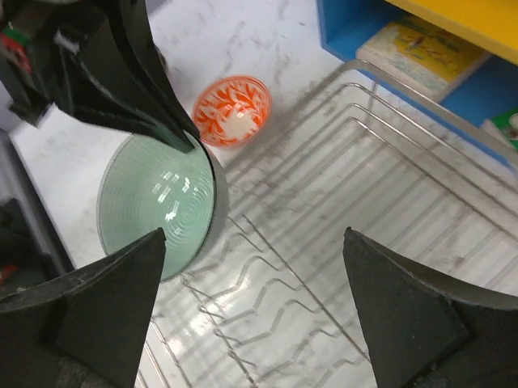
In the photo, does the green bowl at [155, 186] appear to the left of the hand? yes
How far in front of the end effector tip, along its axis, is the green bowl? around 9.5 cm
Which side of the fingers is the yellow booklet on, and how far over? right by 21.8 cm
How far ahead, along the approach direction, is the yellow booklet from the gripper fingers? around 31.5 cm
